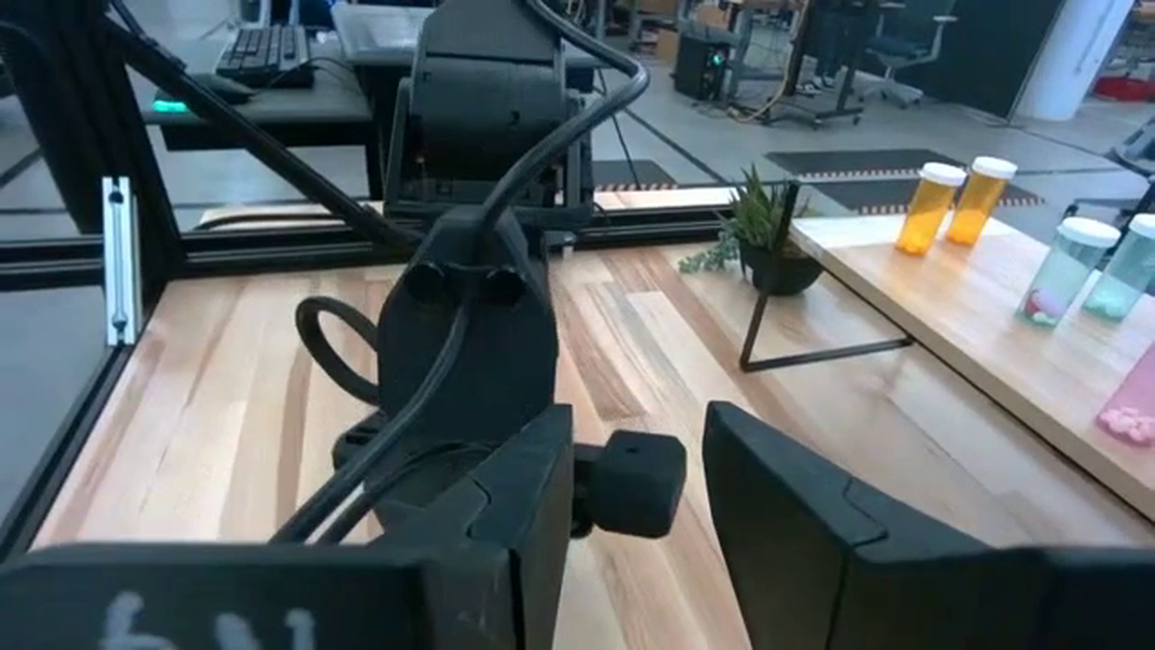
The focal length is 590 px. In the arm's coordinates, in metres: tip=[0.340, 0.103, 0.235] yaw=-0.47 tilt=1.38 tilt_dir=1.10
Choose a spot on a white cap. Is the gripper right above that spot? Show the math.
White cap: at (1080, 228)
Spot straight below the gripper: below the image
Gap right in the image ≈ 0.274 m
Gap up in the image ≈ 0.228 m
Image right, in the arm's axes = (cos(yaw), sin(yaw)) = (cos(-0.47), sin(-0.47)) = (0.892, -0.453)
Image up, in the arm's axes = (-sin(yaw), cos(yaw)) = (0.453, 0.892)
Move = gap right · image right + gap up · image up = 0.274 · (0.892, -0.453) + 0.228 · (0.453, 0.892) = (0.348, 0.079) m
Target = tip + move = (0.340, 0.103) + (0.348, 0.079) = (0.688, 0.182) m
Distance to move = √(0.348² + 0.079²) = 0.357 m
Lined up (within 0.02 m)? 0.357 ≥ 0.02, so no
